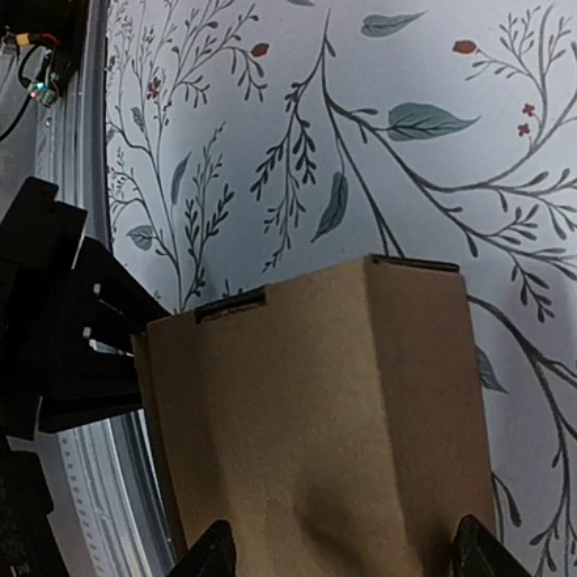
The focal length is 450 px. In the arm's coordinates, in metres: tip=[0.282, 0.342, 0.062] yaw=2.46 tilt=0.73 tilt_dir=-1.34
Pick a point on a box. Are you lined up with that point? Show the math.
Box: pixel (314, 399)
Spot straight below the gripper: (343, 542)
Error right in the image: about -0.006 m
Error up in the image: about 0.034 m
Image right, in the arm's axes = (cos(yaw), sin(yaw)) = (cos(2.46), sin(2.46)) = (-0.777, 0.630)
Image up, in the arm's axes = (-sin(yaw), cos(yaw)) = (-0.630, -0.777)
Move = error right * image right + error up * image up = -0.006 * (-0.777, 0.630) + 0.034 * (-0.630, -0.777) = (-0.017, -0.030) m
Target = tip + move = (0.282, 0.342) + (-0.017, -0.030) = (0.265, 0.312) m
Length of the move = sqrt((-0.017)^2 + (-0.030)^2) = 0.034 m
Lined up (within 0.02 m)? 0.034 >= 0.02, so no
